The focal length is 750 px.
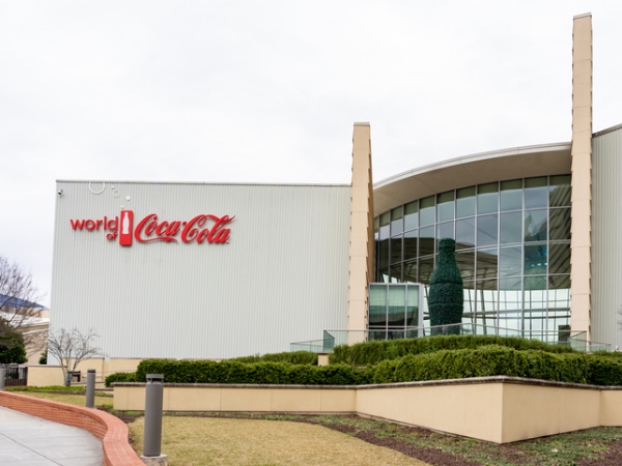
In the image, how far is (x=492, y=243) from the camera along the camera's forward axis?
34.9 metres

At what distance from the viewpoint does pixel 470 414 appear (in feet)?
43.8

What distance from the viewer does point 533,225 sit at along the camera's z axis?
33.9 meters

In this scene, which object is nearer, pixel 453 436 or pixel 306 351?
pixel 453 436

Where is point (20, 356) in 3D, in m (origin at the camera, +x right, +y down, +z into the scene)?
(-18.93, 8.07, 48.70)

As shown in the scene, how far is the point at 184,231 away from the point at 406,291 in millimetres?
11505

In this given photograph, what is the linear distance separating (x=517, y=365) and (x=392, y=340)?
8315mm

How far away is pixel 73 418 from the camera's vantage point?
14737 mm

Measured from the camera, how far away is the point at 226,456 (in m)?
10.9

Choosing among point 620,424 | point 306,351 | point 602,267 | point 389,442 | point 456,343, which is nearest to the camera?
point 389,442

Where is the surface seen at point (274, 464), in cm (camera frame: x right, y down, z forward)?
(-51, 324, 1046)

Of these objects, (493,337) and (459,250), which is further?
(459,250)

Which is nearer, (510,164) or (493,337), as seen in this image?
(493,337)

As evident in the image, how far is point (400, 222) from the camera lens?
39.6 metres

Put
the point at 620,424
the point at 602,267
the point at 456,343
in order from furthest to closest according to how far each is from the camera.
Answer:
the point at 602,267 > the point at 456,343 > the point at 620,424

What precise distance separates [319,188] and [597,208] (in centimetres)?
1309

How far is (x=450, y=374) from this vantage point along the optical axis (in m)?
14.3

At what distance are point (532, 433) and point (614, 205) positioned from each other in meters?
20.0

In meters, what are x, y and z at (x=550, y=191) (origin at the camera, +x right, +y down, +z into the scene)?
(10.84, -1.90, 33.84)

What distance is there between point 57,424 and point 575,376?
35.2ft

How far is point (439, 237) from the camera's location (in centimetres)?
3708

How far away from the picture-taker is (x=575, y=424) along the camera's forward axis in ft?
49.6

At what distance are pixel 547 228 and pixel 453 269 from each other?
9.36 m
